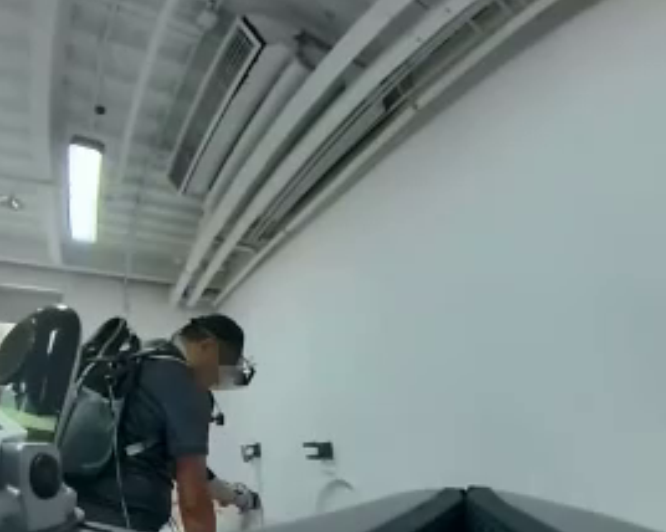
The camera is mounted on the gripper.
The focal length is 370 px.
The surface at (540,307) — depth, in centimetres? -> 104.1cm
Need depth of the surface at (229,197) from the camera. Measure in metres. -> 2.505m
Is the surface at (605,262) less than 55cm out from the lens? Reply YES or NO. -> NO
